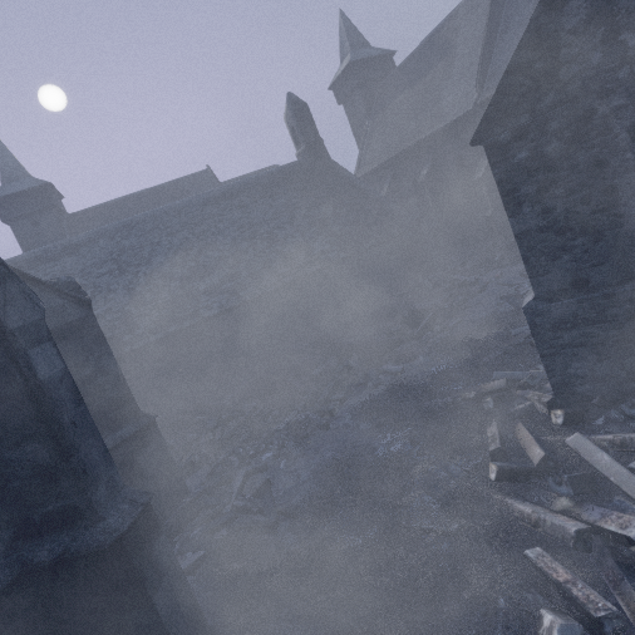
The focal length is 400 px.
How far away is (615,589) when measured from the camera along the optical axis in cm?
403

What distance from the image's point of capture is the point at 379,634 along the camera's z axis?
174 inches

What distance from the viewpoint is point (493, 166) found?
18.1 ft

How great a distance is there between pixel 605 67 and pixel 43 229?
3511cm

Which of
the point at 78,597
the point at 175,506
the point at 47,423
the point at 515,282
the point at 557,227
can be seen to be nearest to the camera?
the point at 47,423

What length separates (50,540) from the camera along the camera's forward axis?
4456 mm

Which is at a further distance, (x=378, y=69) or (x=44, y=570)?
(x=378, y=69)

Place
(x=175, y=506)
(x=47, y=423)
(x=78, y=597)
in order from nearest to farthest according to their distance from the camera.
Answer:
1. (x=47, y=423)
2. (x=78, y=597)
3. (x=175, y=506)

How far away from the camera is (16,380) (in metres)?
4.09

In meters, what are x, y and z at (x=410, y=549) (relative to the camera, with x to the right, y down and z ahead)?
(1.20, 2.96, 5.39)

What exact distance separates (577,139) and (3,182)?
122 feet

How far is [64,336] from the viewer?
7.15 metres

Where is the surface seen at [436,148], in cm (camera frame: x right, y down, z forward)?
(683, -977, 2255)

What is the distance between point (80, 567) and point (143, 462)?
3.41 m

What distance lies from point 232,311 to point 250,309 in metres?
0.78

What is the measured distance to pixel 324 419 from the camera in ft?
32.8

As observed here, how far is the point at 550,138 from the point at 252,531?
7308 mm

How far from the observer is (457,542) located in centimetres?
540

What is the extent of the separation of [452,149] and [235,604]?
875 inches

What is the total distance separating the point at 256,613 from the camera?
5.38 meters

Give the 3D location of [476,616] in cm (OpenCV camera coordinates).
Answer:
(164, 308, 439)
